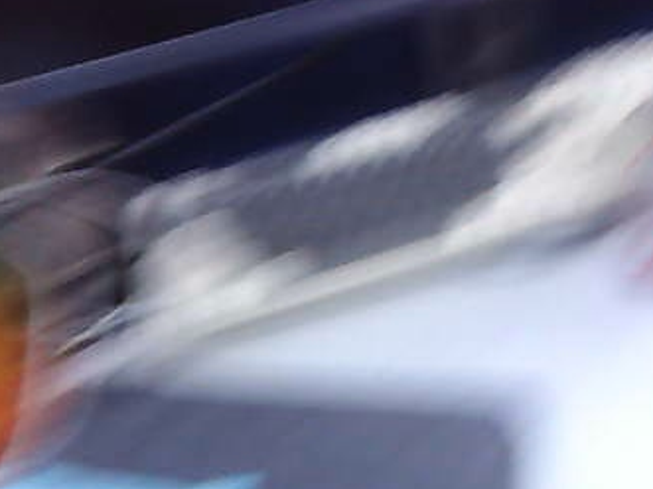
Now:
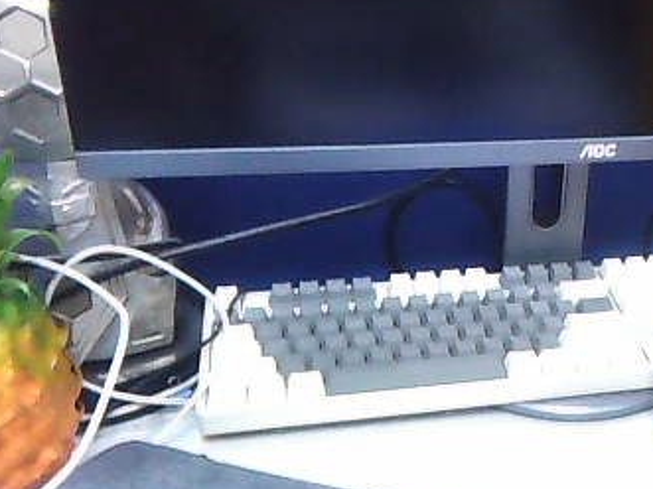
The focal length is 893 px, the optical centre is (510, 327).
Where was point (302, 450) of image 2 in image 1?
[264, 348]
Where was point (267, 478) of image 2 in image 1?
[233, 392]
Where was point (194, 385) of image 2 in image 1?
[139, 299]
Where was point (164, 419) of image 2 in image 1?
[122, 339]
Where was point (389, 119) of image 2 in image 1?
out of view
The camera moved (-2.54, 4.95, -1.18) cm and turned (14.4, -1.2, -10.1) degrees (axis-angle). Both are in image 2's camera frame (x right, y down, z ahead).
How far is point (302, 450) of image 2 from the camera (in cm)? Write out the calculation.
In image 1: (264, 348)
Lens distortion: small
Corrected for the turn = (264, 348) rotated by (-14.4, 1.2, 10.1) degrees = (256, 533)
Parallax in y = 533 − 450 = 83 px
Pixels from centre = 533 − 327 = 206 px
Depth = (focal length × move down − pixels from centre × move ahead) ÷ parallax = (893 × 4.95 − 206 × (-1.18)) ÷ 83 = (4420.35 − (-243.08)) ÷ 83 = 4663.43 ÷ 83 = 56.2 cm
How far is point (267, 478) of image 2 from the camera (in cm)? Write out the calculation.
In image 1: (233, 392)
Lens distortion: small
Corrected for the turn = (233, 392) rotated by (-14.4, 1.2, 10.1) degrees = (214, 573)
Parallax in y = 573 − 478 = 95 px
Pixels from centre = 573 − 327 = 246 px
Depth = (focal length × move down − pixels from centre × move ahead) ÷ parallax = (893 × 4.95 − 246 × (-1.18)) ÷ 95 = (4420.35 − (-290.28)) ÷ 95 = 4710.63 ÷ 95 = 49.6 cm
